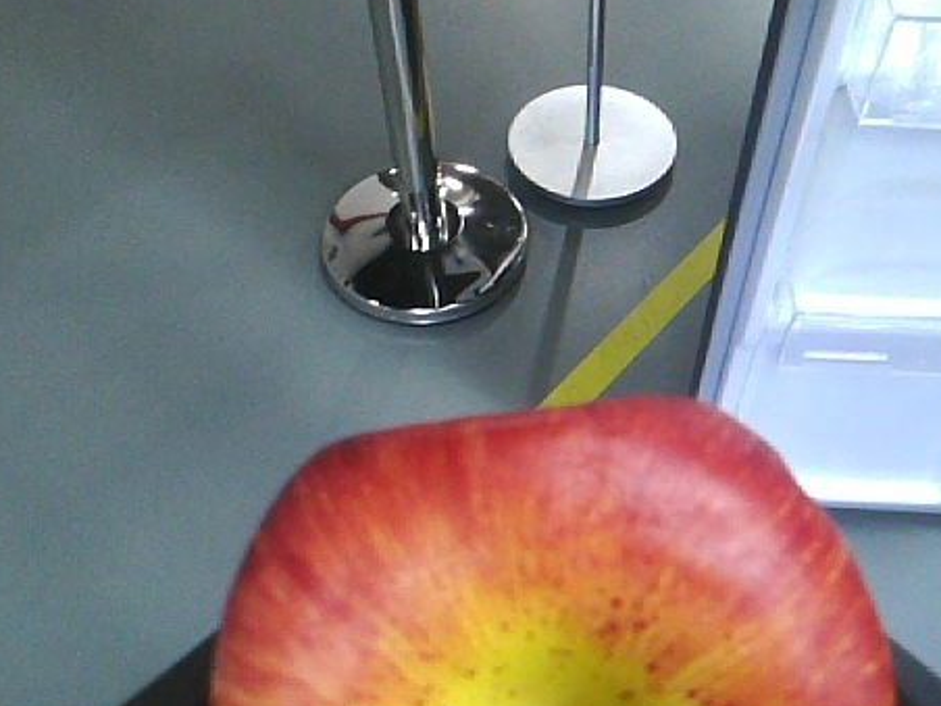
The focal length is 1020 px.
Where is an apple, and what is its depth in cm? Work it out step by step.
Pixel: (550, 675)
Edge pixels: (213, 682), (894, 682)
Size in pixels = 894 - 213 = 681 px
True size: about 6.1 cm
Distance = focal length * true size / size in pixels = 1020 * 6.1 / 681 = 9.1 cm
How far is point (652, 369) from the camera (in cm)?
146.0
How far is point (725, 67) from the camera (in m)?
1.866
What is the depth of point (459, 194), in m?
1.589
